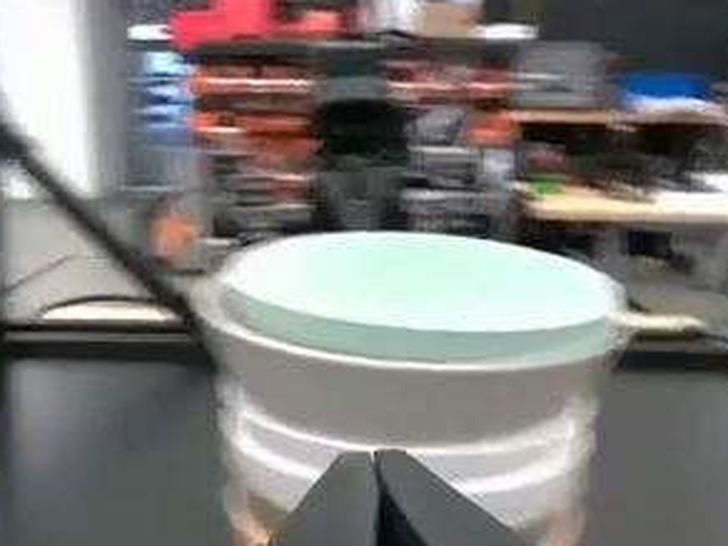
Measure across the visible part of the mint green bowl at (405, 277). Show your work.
Real size ≈ 15.0 cm
Opposite edges: (223, 296), (622, 296)
Size in the image = 622 - 223 = 399 px
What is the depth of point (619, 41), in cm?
412.5
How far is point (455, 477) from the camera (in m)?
0.287
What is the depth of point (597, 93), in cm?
365.2
